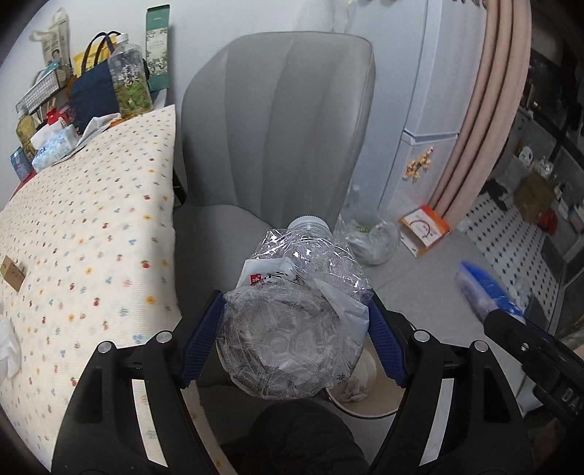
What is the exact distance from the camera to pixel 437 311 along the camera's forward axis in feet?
2.754

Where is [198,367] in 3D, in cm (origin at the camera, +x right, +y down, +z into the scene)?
(-3.6, 5.2, 7.1)

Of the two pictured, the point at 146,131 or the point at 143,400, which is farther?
the point at 146,131

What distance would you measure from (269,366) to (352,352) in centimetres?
4.0

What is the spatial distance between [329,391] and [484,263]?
129.3 centimetres

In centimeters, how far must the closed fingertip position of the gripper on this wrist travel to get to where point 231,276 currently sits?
37.5

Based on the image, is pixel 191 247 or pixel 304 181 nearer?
pixel 304 181

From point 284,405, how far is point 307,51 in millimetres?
613

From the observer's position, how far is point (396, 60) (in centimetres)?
54.8

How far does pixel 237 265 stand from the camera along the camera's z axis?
1.623 feet

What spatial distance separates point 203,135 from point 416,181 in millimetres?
884

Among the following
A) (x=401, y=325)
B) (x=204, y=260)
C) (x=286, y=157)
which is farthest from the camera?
(x=204, y=260)

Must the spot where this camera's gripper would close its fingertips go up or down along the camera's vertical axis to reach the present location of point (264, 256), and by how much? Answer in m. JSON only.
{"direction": "up", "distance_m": 0.023}

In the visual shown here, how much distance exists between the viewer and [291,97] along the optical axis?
0.369 metres

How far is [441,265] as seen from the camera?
1002mm

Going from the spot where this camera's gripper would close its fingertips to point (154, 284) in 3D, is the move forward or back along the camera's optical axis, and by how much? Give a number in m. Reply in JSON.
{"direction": "forward", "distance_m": 0.020}

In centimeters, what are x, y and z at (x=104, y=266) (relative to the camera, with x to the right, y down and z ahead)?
(-16.2, 2.8, 14.3)

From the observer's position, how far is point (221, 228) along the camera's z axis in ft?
1.843

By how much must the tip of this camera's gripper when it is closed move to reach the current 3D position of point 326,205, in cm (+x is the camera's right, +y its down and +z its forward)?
(5.2, -7.7, 19.9)

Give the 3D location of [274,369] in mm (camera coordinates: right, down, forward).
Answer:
(-8, 64, 92)

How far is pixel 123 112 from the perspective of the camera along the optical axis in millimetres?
366

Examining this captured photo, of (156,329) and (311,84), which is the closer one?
(156,329)

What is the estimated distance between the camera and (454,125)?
73.5 centimetres

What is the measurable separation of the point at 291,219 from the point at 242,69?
14.37 inches

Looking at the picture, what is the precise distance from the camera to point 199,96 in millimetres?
438

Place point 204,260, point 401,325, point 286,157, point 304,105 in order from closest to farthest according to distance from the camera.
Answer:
point 401,325 < point 304,105 < point 286,157 < point 204,260

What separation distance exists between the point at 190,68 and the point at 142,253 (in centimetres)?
88.0
